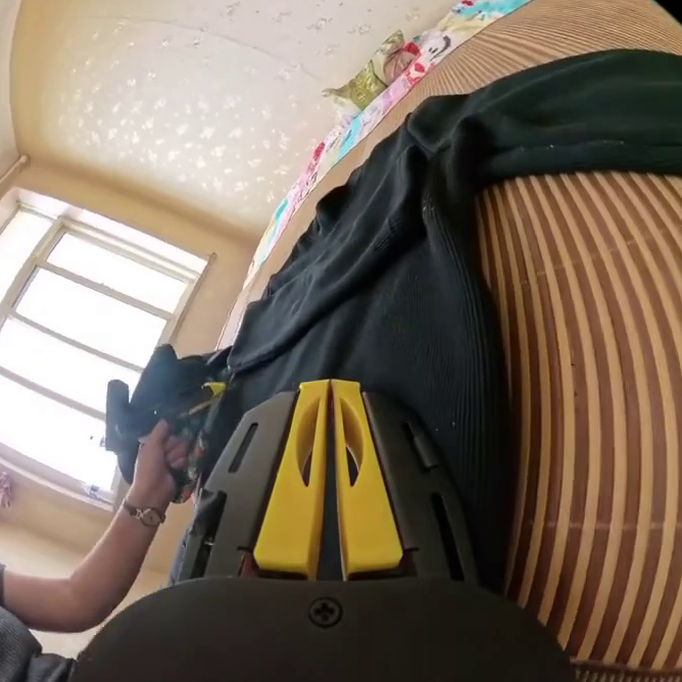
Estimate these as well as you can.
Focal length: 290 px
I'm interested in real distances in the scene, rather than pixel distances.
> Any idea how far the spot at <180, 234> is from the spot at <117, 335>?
0.86 meters
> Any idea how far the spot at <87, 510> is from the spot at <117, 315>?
1.31 meters
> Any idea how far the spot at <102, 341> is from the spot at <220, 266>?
0.99 meters
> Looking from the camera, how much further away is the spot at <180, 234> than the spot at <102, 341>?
0.33 meters
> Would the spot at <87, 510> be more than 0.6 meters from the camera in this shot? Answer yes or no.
Yes
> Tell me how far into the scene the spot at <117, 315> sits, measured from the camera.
1.65 meters
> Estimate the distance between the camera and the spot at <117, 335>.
1.62 meters
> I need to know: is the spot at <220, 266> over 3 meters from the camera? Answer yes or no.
No
